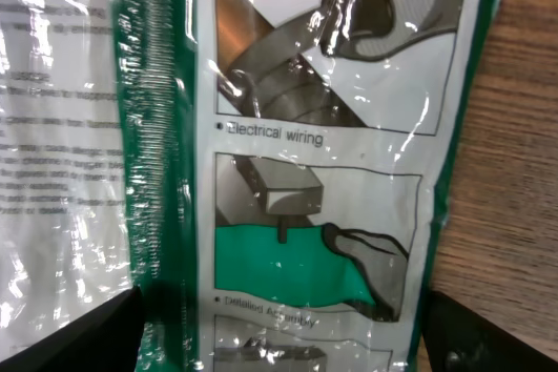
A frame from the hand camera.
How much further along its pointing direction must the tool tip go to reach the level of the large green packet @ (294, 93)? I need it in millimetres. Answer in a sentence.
Along where the gripper points, the separation between its tips and the large green packet @ (294, 93) is 6 millimetres.
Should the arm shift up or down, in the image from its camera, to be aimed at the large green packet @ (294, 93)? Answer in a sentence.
To point right at the large green packet @ (294, 93), the image-frame shift for the gripper is up.
